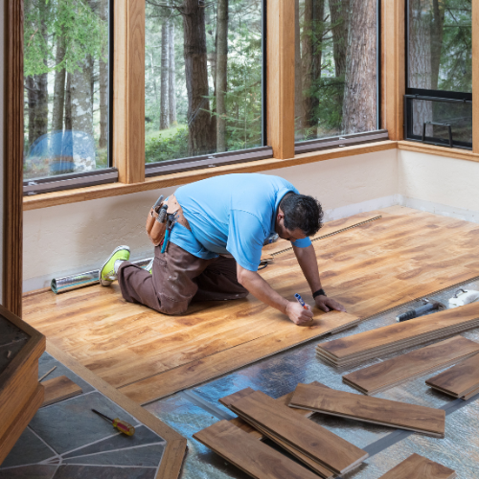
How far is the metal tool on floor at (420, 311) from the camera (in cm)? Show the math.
Edge pixels: (395, 319), (443, 303)
Actual span ≈ 29.0 cm
Span in pixels = sqrt((443 - 395)^2 + (319 - 303)^2) = 51 px
Focal length ≈ 660 px
Distance = focal length * actual span / span in pixels = 660 * 29.0 / 51 = 375.3 cm
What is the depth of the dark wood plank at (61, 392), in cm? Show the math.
Edge pixels: (41, 404), (82, 390)
Actual span ≈ 18.9 cm
Span in pixels = sqrt((82 - 41)^2 + (404 - 390)^2) = 43 px
Distance = focal length * actual span / span in pixels = 660 * 18.9 / 43 = 290.1 cm
